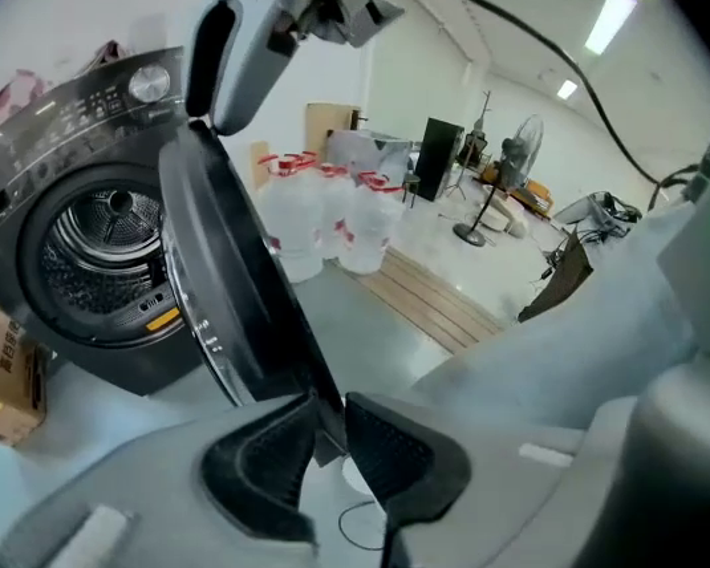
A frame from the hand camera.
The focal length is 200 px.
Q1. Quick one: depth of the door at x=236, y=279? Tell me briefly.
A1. Close to 9cm.

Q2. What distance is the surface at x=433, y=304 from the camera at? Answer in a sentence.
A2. It's roughly 113cm from the lens.

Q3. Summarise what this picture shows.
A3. A robot gripper is at the open door of a front-loading laundry machine, in a bright room with large plastic bottles, a standing fan and assorted equipment behind it.

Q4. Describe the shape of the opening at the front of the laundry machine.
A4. The opening is round.

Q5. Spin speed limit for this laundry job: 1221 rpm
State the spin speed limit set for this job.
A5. 1221 rpm

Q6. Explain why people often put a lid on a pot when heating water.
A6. A lid traps heat, so the water boils faster and uses less energy.

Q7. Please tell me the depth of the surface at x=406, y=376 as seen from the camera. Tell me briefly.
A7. 74cm, roughly.

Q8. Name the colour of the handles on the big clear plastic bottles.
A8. Red

